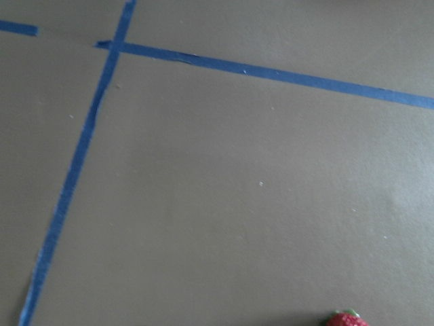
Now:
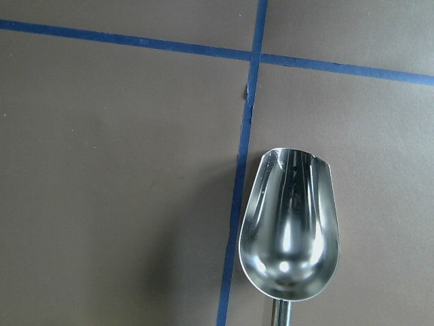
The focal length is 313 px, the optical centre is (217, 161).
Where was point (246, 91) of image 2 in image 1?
out of view
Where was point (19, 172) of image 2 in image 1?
[279, 268]
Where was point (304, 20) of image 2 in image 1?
out of view
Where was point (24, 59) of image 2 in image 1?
[289, 115]
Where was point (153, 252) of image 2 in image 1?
out of view
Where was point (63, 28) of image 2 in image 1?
[339, 82]
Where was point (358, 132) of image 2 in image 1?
out of view
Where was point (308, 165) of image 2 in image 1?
out of view
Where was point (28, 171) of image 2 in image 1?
[292, 266]
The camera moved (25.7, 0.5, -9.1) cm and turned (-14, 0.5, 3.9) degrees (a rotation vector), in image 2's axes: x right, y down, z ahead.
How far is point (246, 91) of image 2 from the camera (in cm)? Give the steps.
Match in image 1: out of view, so can't triangulate
Depth ≈ 33.5 cm
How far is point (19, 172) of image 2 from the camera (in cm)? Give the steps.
Match in image 1: (279, 268)
Lens distortion: small
Corrected for the turn = (279, 268) rotated by (14, -0.5, -3.9) degrees = (277, 184)
Disparity in x = 277 - 19 = 258 px
Pixels from centre = 277 - 217 = 60 px
Depth = (focal length * move right - pixels from centre * move ahead) / disparity = (313 * 25.7 - 60 * (-9.1)) / 258 = (8044.1 - (-546)) / 258 = 8590.1 / 258 = 33.3 cm
